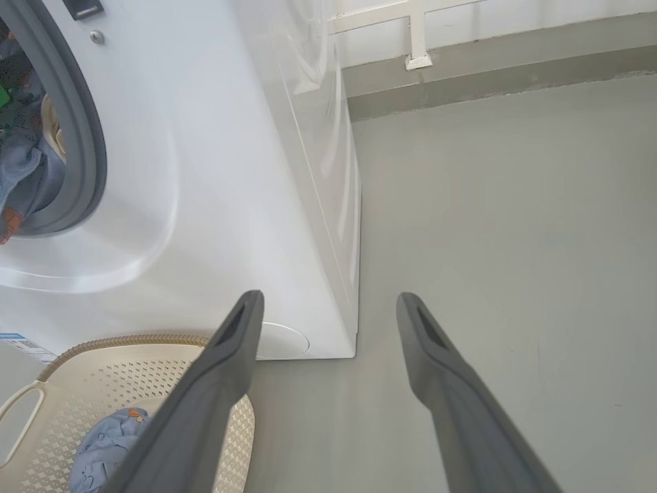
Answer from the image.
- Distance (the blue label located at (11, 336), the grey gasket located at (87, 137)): 45.7 cm.
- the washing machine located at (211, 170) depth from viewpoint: 24.1 cm.
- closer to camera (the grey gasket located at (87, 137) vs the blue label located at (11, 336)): The grey gasket.
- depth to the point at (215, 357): 7.5 cm.
